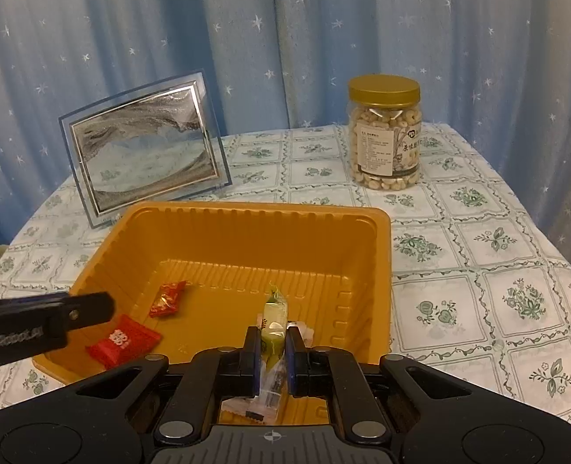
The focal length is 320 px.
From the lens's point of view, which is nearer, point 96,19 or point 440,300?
point 440,300

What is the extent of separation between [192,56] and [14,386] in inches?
26.02

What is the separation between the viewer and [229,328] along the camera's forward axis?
0.28 meters

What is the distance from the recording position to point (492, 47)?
542mm

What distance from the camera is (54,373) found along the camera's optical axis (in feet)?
0.62

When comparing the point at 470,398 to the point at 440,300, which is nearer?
the point at 470,398

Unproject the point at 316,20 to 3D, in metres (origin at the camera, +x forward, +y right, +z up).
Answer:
(0.530, 0.061, 0.401)

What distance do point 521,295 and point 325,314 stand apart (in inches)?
8.03

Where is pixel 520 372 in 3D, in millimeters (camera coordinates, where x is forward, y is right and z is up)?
(208, 202, -114)

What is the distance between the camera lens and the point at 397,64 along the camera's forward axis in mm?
565

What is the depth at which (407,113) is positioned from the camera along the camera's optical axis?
0.36 metres

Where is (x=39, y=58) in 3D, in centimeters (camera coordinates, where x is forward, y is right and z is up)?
(52.3, -55.8, 41.9)

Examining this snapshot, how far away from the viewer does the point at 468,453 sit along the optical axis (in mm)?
43

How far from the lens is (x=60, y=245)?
0.41m

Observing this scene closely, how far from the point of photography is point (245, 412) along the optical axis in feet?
0.68

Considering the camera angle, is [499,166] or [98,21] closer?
[98,21]

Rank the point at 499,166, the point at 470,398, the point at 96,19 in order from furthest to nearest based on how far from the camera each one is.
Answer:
the point at 499,166
the point at 96,19
the point at 470,398

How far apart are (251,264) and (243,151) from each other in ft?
0.98

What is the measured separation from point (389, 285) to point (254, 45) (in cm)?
50.3

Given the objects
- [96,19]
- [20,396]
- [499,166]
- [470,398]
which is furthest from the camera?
[499,166]

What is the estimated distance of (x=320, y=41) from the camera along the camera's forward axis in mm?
565

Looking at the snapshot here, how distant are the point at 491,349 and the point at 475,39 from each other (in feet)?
2.15

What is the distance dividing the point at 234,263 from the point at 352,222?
130 mm
